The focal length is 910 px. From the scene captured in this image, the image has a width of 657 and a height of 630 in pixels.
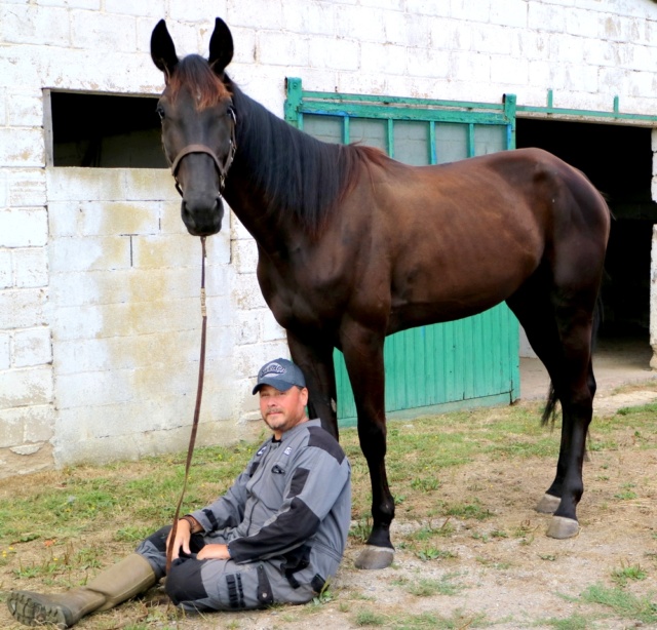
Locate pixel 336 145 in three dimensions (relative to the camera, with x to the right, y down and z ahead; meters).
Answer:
(0.04, -0.79, 4.22)

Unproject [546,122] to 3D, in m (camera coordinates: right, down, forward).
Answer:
(2.55, -2.25, 10.58)

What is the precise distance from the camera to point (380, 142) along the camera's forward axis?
6.90 metres

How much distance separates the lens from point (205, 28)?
6.08 meters

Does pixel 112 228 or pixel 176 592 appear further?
pixel 112 228

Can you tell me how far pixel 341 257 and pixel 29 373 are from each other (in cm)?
261

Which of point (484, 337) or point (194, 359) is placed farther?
point (484, 337)

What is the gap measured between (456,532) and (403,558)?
49cm

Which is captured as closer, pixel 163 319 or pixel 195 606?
pixel 195 606

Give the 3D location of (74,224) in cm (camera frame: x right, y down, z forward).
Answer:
(-161, -57, 572)

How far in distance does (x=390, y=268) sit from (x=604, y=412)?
407cm

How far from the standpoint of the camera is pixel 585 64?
26.3 feet

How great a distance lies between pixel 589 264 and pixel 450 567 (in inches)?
70.9

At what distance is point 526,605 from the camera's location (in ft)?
11.2

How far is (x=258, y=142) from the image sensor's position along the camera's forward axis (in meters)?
3.77

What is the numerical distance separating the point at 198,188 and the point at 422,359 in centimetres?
422

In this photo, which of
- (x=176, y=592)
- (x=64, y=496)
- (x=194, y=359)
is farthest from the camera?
(x=194, y=359)

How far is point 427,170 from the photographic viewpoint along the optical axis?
14.9 ft

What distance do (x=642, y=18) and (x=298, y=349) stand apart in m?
6.05

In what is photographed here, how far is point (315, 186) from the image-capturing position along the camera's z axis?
12.9 feet

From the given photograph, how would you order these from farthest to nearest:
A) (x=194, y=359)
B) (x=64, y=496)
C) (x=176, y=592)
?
(x=194, y=359) → (x=64, y=496) → (x=176, y=592)

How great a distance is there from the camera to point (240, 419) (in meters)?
6.46

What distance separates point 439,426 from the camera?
6.98 metres
